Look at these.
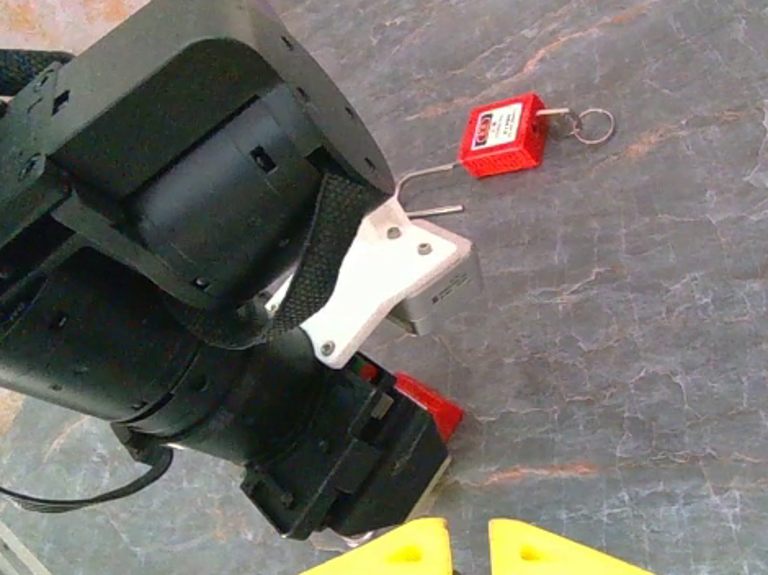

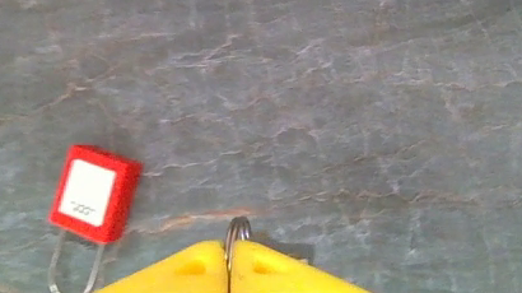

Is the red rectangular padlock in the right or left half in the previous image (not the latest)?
right
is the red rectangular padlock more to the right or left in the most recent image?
left
